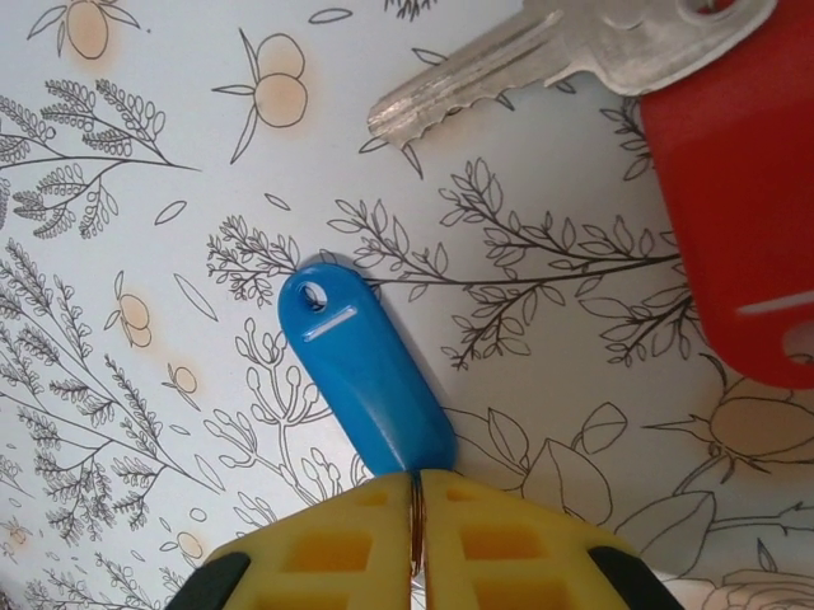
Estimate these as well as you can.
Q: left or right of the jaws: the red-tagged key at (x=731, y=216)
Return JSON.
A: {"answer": "right"}
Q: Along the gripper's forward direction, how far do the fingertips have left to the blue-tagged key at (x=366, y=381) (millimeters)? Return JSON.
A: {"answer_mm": 8}
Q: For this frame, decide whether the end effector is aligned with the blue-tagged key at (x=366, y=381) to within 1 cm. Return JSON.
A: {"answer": false}
